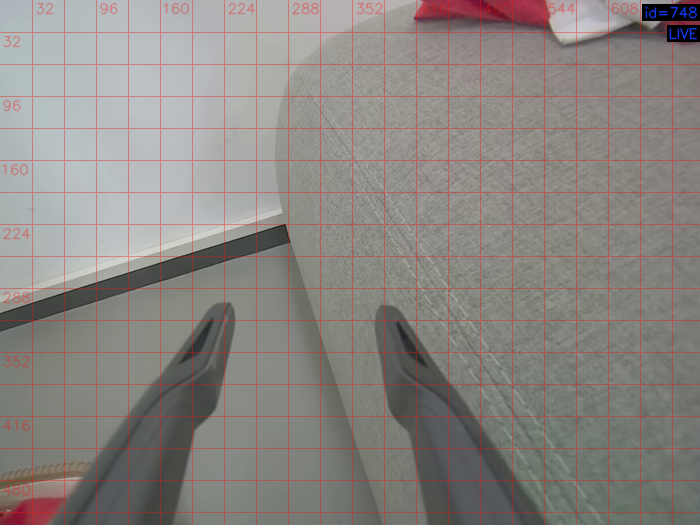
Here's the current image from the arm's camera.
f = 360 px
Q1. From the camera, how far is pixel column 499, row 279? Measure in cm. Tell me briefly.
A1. The camera depth at pixel column 499, row 279 is 12.6 cm.

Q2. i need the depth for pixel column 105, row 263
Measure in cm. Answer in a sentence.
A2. Seen from the camera, pixel column 105, row 263 lies at a depth of 53.3 cm.

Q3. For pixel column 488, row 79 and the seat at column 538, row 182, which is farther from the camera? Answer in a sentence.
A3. Of the pair pixel column 488, row 79 and the seat at column 538, row 182, the one farther out is pixel column 488, row 79.

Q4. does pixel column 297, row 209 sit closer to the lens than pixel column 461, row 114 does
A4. no

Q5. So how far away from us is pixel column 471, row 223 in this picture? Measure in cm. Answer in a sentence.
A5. Along the camera's viewing axis, pixel column 471, row 223 is 14.3 cm out.

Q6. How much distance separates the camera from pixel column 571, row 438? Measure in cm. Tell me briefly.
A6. Pixel column 571, row 438 is at a depth of 9.6 cm.

